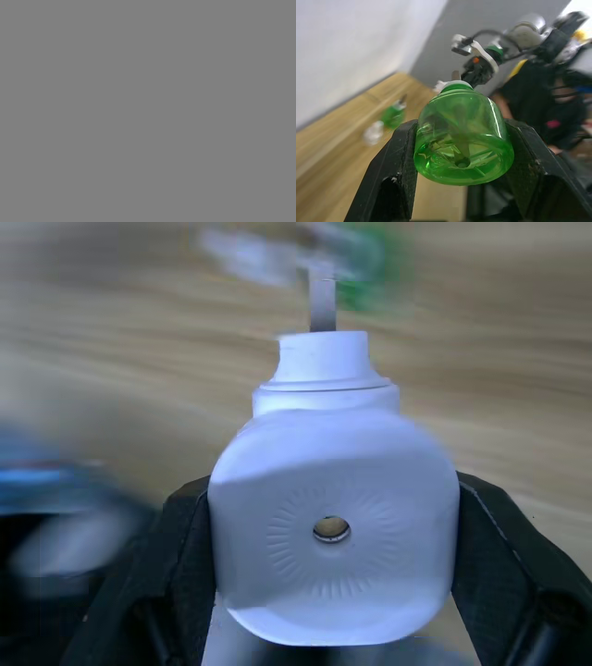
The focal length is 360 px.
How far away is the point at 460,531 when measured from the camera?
8.4cm

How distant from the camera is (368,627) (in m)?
0.09

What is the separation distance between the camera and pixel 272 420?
82 mm

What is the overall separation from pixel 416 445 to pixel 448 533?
0.02 m

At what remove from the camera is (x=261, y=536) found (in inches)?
3.14

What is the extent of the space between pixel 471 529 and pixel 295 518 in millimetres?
38

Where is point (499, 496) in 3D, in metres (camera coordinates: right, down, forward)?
(0.043, 0.012, 0.076)

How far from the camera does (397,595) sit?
0.277 feet

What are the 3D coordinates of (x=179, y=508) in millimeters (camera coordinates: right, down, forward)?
(-25, 14, 77)

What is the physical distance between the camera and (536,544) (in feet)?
0.21

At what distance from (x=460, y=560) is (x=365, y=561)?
0.02 m

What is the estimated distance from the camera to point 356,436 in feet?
0.25

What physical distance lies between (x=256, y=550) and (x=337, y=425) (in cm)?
3.3

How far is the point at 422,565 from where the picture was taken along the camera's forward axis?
8.2 centimetres

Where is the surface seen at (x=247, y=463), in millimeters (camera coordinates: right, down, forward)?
(-10, 5, 78)

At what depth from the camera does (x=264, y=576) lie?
0.08 m

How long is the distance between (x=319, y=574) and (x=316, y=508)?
16mm
